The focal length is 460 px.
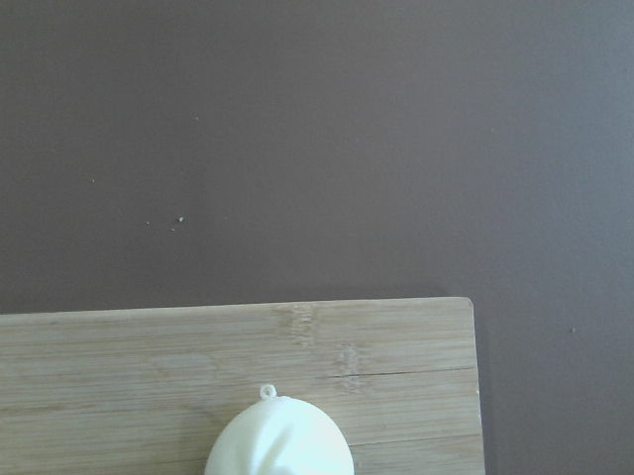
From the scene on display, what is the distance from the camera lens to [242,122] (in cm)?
23.7

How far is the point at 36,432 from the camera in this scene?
0.19 meters

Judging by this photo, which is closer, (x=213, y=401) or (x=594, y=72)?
(x=213, y=401)

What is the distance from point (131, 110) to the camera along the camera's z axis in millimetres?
229

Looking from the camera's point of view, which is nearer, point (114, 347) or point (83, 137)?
point (114, 347)

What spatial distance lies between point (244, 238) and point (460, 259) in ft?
0.38

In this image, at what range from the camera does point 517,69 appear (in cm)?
26.6

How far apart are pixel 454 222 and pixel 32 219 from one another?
210 millimetres

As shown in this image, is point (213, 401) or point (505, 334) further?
point (505, 334)

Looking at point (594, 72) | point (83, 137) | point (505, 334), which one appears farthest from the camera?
point (594, 72)

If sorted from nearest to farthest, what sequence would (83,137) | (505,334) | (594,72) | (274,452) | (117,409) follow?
1. (274,452)
2. (117,409)
3. (83,137)
4. (505,334)
5. (594,72)

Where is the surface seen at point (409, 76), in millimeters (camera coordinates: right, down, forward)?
(51, -90, 254)

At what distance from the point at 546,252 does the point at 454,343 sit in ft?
0.27

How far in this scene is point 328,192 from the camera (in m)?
0.24

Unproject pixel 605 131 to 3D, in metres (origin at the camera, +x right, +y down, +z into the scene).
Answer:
(0.170, -0.064, 0.270)

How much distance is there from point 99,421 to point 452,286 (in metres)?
0.18

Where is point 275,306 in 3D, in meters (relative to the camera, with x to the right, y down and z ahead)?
(-0.019, 0.030, 0.212)

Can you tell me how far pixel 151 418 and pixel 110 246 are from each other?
0.266ft

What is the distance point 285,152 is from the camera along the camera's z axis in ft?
0.78

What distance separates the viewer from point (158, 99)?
0.23 meters

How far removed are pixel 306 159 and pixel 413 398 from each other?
129mm

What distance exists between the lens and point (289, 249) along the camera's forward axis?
233 millimetres

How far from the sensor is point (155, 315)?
0.668ft
